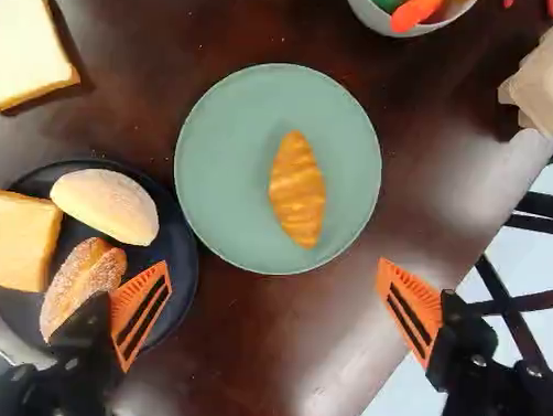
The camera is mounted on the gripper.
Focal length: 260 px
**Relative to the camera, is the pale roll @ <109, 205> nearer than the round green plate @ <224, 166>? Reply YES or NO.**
YES

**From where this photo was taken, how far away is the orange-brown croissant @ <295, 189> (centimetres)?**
Approximately 31 cm.

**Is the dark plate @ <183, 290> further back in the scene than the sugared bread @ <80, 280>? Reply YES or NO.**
YES

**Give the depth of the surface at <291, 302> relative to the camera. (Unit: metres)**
The depth is 0.36 m.

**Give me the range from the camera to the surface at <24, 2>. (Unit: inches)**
Its depth is about 11 in.

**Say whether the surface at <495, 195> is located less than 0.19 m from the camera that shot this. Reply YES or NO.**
NO

